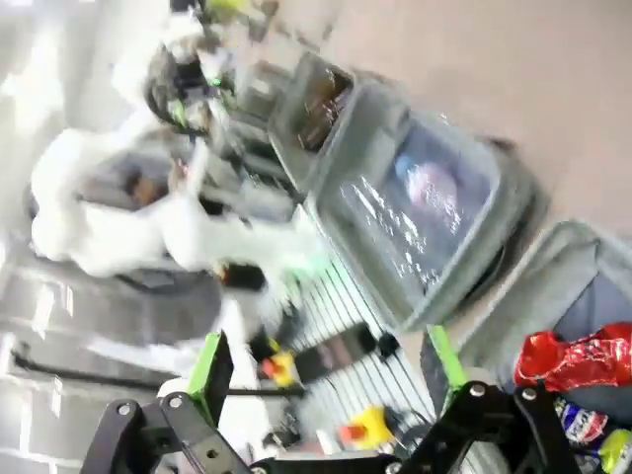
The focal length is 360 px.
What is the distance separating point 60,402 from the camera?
4.927 ft

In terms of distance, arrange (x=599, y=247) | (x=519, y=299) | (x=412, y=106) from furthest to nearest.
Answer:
1. (x=412, y=106)
2. (x=519, y=299)
3. (x=599, y=247)

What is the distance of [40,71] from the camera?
2247 mm

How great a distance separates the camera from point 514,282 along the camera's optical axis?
0.925 ft

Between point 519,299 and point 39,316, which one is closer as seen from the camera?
point 519,299

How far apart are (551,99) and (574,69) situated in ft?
0.16

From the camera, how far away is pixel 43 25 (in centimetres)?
196.0

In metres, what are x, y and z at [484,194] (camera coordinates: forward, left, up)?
(0.397, -0.201, 0.059)

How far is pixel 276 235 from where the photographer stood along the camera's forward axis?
913mm

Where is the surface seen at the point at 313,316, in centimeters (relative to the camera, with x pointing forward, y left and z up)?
(93.3, 0.8, -19.2)

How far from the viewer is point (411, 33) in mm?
564

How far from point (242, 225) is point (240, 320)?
1.351ft

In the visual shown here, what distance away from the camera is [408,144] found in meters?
0.52

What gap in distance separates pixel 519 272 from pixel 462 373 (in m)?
0.21

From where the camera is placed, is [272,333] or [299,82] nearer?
[299,82]

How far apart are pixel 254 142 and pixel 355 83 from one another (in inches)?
73.12

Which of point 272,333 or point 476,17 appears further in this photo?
point 272,333

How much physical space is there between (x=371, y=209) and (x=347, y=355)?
0.27 meters

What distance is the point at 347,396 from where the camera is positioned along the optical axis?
2.516 ft

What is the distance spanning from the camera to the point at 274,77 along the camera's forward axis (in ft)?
6.57

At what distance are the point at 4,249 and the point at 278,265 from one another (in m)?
2.54

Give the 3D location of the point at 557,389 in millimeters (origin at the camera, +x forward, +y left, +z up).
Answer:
(250, -213, -129)

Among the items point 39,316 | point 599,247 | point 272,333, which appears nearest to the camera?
point 599,247
